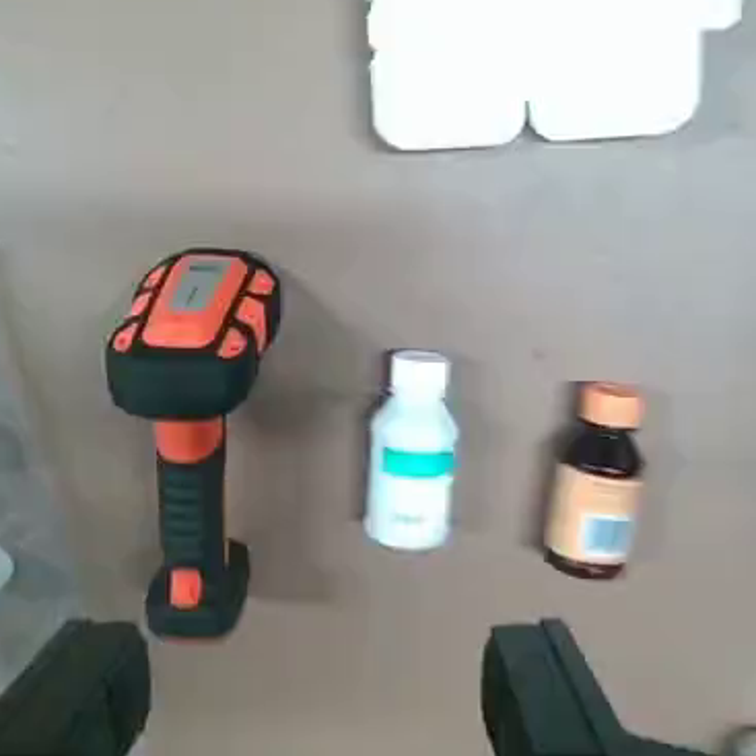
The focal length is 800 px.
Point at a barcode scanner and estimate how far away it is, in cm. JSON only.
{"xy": [194, 334], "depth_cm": 35.2}
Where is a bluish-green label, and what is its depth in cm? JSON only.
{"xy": [396, 462], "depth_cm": 41.0}
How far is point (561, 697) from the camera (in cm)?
11.2
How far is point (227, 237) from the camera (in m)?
0.426
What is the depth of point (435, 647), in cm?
48.3
